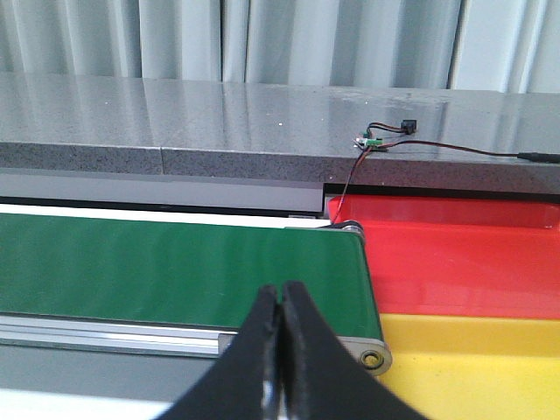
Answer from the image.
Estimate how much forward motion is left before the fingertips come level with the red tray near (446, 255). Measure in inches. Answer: Approximately 14.3 in.
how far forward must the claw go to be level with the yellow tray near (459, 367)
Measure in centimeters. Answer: About 18.6 cm, forward only.
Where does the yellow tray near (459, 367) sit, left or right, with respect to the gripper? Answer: Pretty sure it's right.
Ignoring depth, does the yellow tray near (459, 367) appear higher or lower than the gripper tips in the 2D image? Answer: The yellow tray near (459, 367) is lower in the 2D image.
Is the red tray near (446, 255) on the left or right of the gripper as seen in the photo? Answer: I'd say right.
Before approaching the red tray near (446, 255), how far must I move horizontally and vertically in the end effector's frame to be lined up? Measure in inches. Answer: Go 7.7 in right and 6.8 in down.
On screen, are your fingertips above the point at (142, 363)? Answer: Yes.
